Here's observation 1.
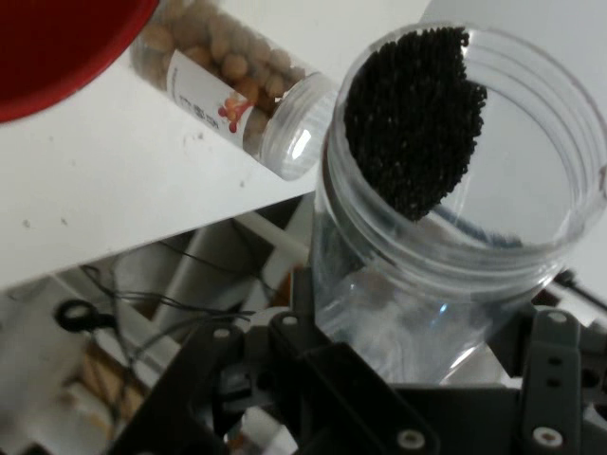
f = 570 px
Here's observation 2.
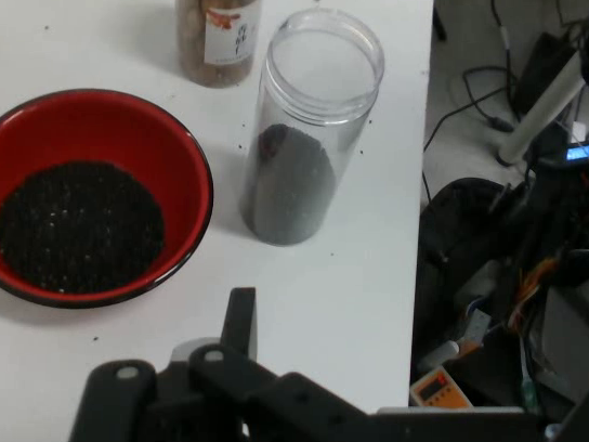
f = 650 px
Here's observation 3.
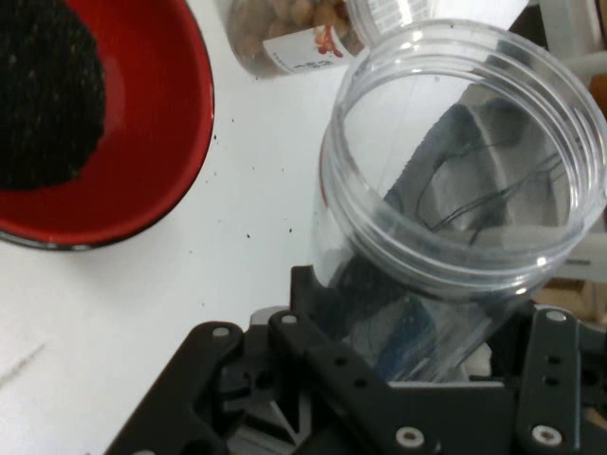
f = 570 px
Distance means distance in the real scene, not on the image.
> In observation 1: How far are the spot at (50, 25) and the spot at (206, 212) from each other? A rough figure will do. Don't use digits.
Thirty-three centimetres
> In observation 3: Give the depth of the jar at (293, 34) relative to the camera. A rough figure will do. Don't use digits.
Thirty-six centimetres
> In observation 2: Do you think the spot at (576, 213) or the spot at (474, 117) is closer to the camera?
The spot at (576, 213)
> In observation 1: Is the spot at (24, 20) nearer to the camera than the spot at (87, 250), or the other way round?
The spot at (24, 20)
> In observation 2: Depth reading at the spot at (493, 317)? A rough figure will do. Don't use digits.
Eighty-three centimetres
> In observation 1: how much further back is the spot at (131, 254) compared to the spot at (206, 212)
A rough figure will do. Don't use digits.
Ninety-eight centimetres
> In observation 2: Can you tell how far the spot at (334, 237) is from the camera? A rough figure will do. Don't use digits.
Fifty centimetres
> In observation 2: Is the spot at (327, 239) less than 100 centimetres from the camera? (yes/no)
Yes
